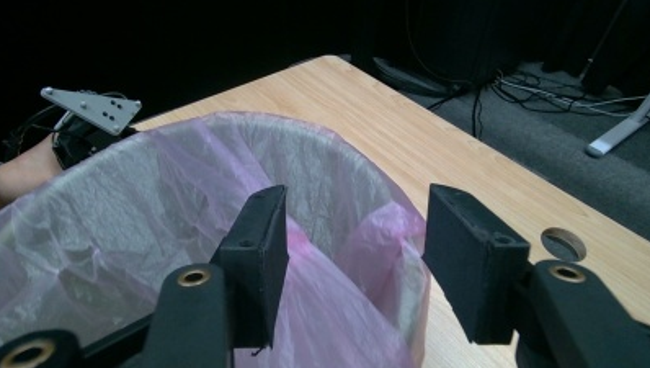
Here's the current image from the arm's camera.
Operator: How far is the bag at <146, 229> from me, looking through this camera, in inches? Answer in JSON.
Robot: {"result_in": 9.1}
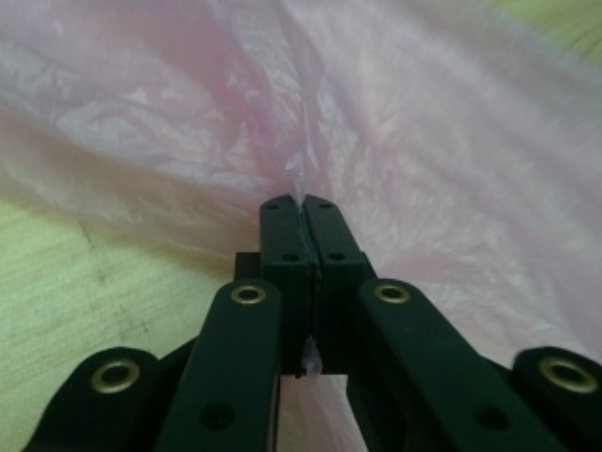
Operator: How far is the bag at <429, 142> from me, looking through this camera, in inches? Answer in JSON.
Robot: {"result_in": 5.6}
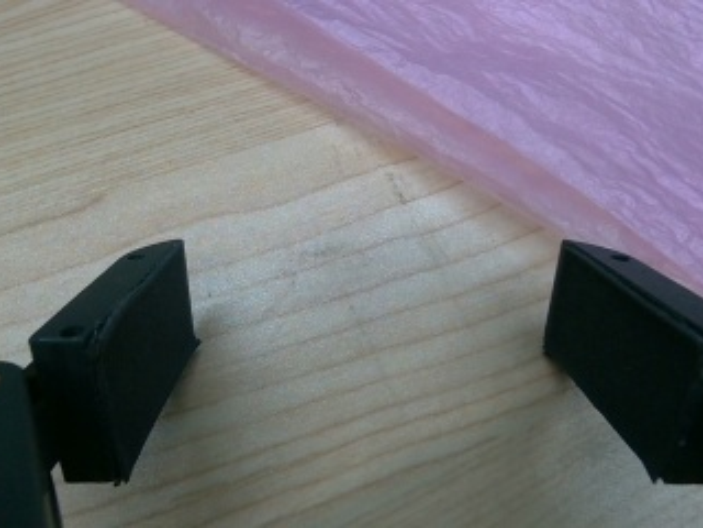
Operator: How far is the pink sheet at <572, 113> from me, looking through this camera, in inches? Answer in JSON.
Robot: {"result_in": 5.3}
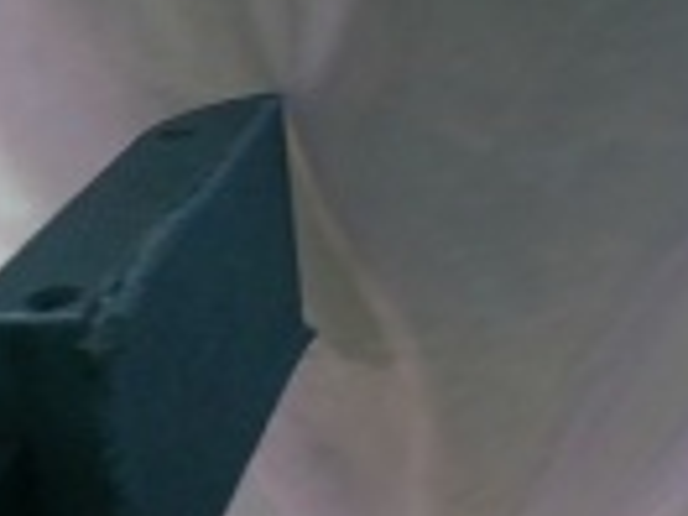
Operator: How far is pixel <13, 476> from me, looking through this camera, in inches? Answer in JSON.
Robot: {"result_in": 3.0}
